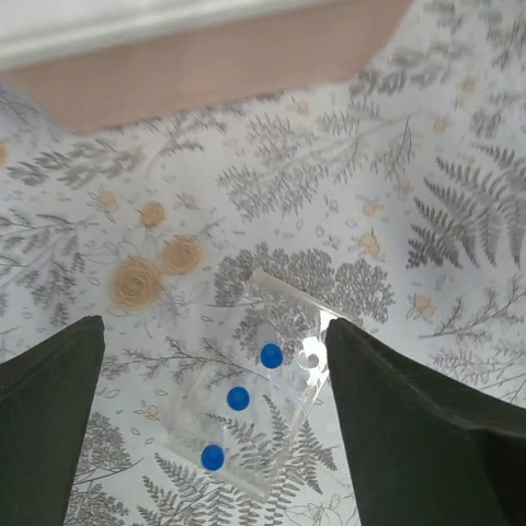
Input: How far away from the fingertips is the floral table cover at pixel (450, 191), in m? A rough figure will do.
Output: 0.28
